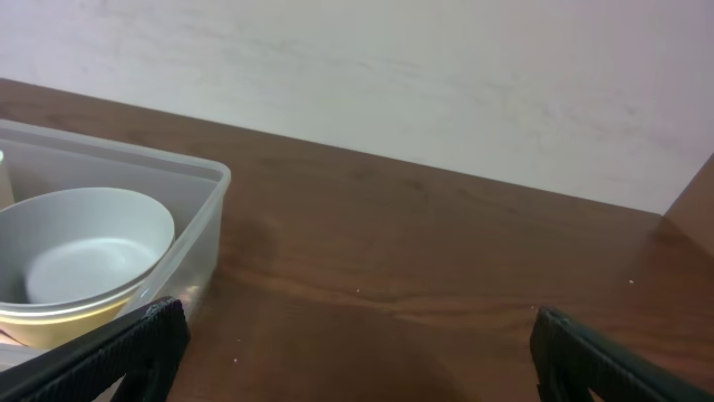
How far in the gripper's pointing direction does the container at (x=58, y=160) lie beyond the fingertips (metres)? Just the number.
0.200
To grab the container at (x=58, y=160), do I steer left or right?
left
